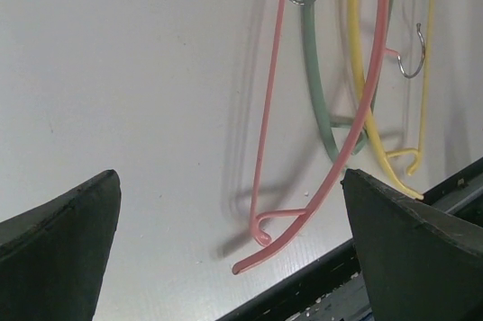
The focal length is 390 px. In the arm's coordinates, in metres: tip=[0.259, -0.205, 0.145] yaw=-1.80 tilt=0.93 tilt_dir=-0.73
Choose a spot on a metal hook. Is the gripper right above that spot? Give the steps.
Metal hook: at (407, 75)
Going straight down, the gripper lands at: (126, 140)
Offset right in the picture ≈ 0.290 m
Offset up in the picture ≈ 0.047 m
Picture right, in the arm's axes = (cos(yaw), sin(yaw)) = (cos(-1.80), sin(-1.80)) = (-0.227, -0.974)
Picture up, in the arm's axes = (-sin(yaw), cos(yaw)) = (0.974, -0.227)
Move = offset right × picture right + offset up × picture up = 0.290 × (-0.227, -0.974) + 0.047 × (0.974, -0.227) = (-0.020, -0.293) m
Target = tip + move = (0.259, -0.205) + (-0.020, -0.293) = (0.239, -0.498) m
Distance to move = √((-0.020)² + (-0.293)²) = 0.294 m
Lined up (within 0.02 m)? 0.294 ≥ 0.02, so no
